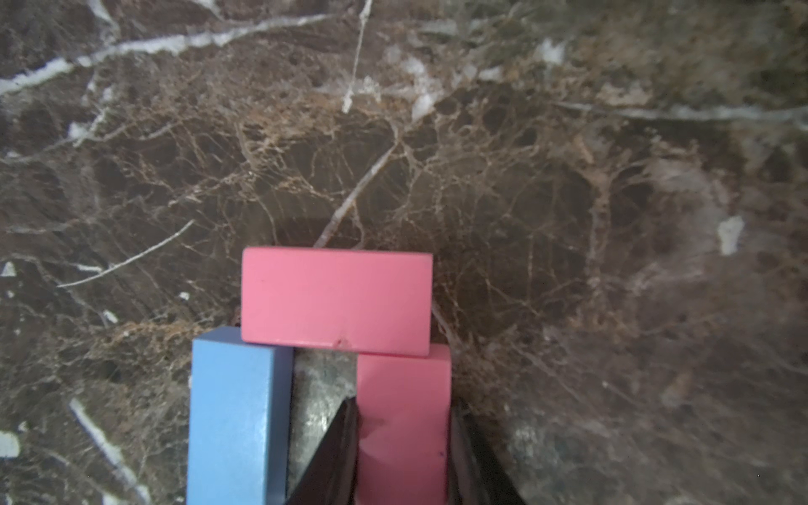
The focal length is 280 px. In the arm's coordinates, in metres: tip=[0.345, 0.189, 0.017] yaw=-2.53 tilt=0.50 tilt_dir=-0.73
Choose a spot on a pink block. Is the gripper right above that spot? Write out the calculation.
Pink block: at (402, 455)
Spot straight below the gripper: (402, 414)
Offset right in the image: about 0.001 m
Offset up in the image: about -0.007 m
Image right, in the arm's axes = (cos(yaw), sin(yaw)) = (cos(-2.53), sin(-2.53)) = (-0.819, -0.574)
Image up, in the arm's axes = (-sin(yaw), cos(yaw)) = (0.574, -0.819)
Move = offset right * image right + offset up * image up = 0.001 * (-0.819, -0.574) + (-0.007) * (0.574, -0.819) = (-0.005, 0.005) m
Goal = tip + move = (0.345, 0.189) + (-0.005, 0.005) = (0.340, 0.194) m
Length of the move = sqrt((-0.005)^2 + 0.005^2) = 0.007 m
Lined up (within 0.02 m)? 0.007 < 0.02, so yes
